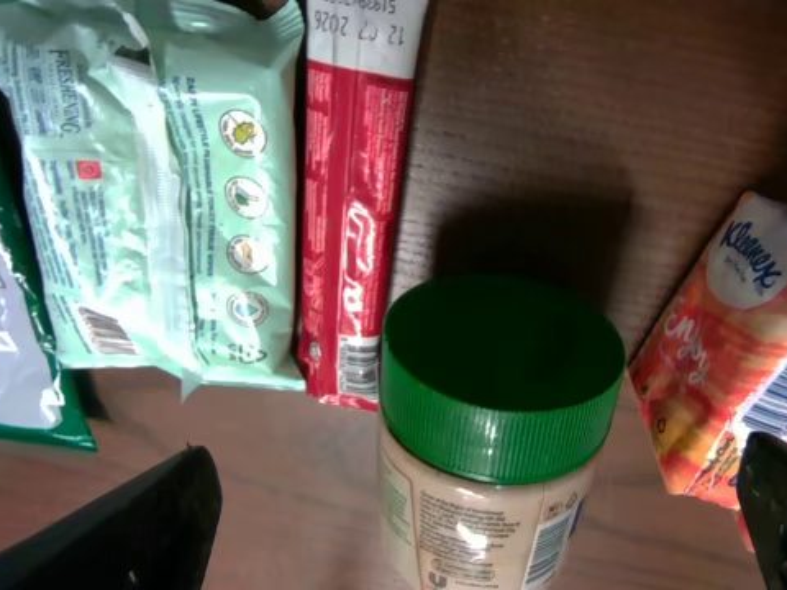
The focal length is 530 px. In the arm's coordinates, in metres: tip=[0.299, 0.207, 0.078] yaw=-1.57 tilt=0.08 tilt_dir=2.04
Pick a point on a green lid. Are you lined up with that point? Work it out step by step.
Green lid: at (502, 369)
Going straight down, the gripper lands at: (477, 379)
Error right in the picture ≈ 0.006 m
Error up in the picture ≈ -0.001 m
Picture right, in the arm's axes = (cos(yaw), sin(yaw)) = (cos(-1.57), sin(-1.57)) = (0.001, -1.000)
Picture up, in the arm's axes = (-sin(yaw), cos(yaw)) = (1.000, 0.001)
Move = error right * picture right + error up * picture up = 0.006 * (0.001, -1.000) + (-0.001) * (1.000, 0.001) = (-0.001, -0.006) m
New position = tip + move = (0.299, 0.207) + (-0.001, -0.006) = (0.298, 0.201) m
Length of the move = sqrt((-0.001)^2 + (-0.006)^2) = 0.006 m
Lined up (within 0.02 m)? 0.006 < 0.02, so yes
